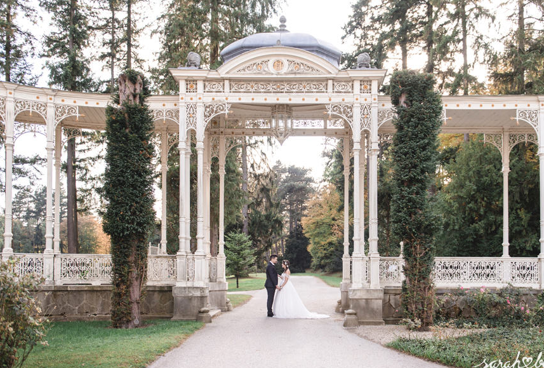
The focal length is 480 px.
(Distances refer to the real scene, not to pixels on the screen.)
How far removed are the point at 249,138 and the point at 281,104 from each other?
13.1m

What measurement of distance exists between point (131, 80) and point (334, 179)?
27.0 m

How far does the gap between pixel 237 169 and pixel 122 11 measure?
8957 millimetres

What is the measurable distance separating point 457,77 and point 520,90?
8.40 ft

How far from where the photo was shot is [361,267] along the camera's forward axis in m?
11.3

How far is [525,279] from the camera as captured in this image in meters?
11.6

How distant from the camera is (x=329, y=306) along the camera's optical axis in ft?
49.9

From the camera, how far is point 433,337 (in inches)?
336

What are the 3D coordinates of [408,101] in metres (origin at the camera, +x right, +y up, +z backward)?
(3.01, 1.82, -10.61)

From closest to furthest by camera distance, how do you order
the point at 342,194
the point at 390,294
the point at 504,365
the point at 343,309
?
the point at 504,365 < the point at 390,294 < the point at 343,309 < the point at 342,194

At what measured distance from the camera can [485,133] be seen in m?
13.8

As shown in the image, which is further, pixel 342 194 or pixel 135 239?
pixel 342 194

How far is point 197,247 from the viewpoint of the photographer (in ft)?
38.3

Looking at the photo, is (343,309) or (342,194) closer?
(343,309)

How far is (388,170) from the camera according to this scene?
79.1 ft

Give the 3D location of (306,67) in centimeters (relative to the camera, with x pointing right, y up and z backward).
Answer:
(83, 283, -1168)

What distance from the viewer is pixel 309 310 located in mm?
14204

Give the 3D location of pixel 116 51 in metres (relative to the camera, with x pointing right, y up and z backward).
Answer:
(-7.05, 5.99, -22.02)

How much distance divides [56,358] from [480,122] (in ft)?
38.2

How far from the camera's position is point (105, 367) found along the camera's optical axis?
6.38 meters

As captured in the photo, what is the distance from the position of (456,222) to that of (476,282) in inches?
374

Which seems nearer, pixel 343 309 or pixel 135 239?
pixel 135 239

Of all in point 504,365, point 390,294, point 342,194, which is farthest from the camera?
point 342,194
